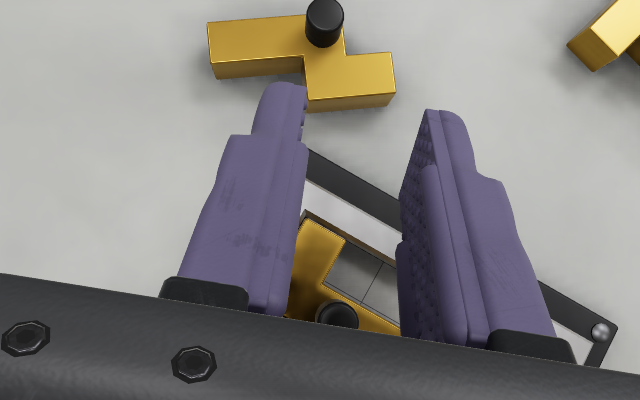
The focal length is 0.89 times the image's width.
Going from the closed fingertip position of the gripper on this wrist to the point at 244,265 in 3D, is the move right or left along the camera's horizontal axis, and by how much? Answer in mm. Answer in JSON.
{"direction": "left", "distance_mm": 21}

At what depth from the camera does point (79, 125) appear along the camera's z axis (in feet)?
0.77

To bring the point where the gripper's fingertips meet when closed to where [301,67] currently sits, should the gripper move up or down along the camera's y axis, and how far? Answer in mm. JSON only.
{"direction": "up", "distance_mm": 39}

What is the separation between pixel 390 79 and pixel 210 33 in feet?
0.24

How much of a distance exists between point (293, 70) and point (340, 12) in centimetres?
3.9

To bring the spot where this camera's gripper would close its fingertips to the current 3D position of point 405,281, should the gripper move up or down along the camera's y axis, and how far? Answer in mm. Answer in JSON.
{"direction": "down", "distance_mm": 33}

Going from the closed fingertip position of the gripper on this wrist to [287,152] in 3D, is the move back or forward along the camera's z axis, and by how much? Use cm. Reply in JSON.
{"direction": "back", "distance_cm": 3.6}

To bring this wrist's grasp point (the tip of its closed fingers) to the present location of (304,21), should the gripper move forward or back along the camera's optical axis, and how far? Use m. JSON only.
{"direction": "forward", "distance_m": 0.072}

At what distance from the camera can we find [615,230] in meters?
0.24

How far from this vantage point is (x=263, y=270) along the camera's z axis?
0.290ft

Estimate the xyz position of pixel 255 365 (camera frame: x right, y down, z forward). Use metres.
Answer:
(-0.007, 0.018, 0.062)

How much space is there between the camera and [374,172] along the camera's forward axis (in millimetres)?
240

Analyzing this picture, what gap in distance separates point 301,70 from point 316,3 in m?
0.04

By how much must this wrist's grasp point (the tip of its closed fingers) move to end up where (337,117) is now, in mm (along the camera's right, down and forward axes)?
(-2, -20, 89)

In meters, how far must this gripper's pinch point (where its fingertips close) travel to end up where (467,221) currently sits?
0.05

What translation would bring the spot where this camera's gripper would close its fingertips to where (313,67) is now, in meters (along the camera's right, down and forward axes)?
(-0.012, -0.036, 0.070)

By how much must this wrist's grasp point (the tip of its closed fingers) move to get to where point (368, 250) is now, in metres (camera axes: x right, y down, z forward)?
(0.009, 0.035, 0.067)

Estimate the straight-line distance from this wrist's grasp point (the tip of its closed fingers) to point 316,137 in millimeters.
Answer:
89

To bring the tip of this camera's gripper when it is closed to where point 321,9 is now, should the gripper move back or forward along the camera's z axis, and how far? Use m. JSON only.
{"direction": "forward", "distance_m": 0.054}

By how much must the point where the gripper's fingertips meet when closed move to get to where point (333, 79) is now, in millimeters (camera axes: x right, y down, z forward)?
(-4, -32, 70)
